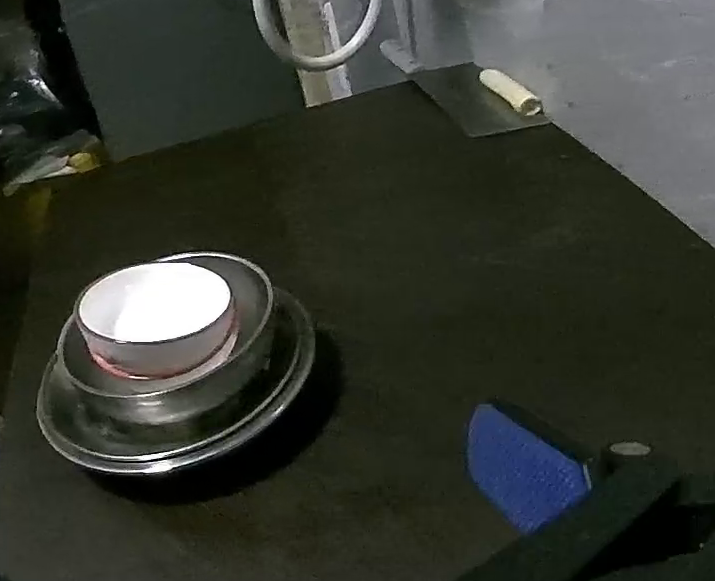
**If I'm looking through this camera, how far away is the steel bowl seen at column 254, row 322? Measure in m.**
0.400 meters.

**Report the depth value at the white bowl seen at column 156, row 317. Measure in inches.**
15.4 inches.

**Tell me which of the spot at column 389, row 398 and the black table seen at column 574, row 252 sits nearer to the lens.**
The spot at column 389, row 398.

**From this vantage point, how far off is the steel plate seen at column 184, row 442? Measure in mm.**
369 millimeters.

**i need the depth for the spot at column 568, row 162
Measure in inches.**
23.4 inches.

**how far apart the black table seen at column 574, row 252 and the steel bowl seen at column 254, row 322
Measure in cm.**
22.7 centimeters.

